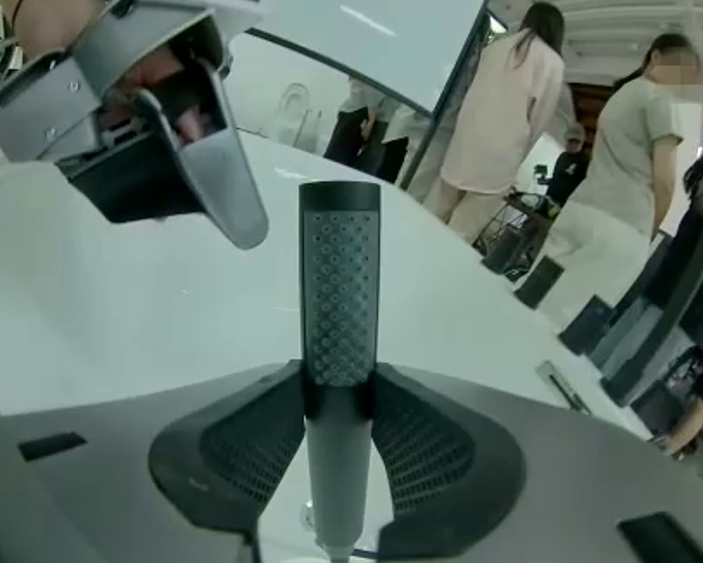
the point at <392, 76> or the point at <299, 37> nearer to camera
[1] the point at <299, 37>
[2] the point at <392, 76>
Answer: [1]
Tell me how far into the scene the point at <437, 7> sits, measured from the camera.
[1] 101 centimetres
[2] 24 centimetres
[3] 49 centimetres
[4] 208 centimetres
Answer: [3]
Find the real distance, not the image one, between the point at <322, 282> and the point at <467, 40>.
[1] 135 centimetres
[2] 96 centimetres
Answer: [2]
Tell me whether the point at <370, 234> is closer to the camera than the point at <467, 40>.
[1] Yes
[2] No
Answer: [1]
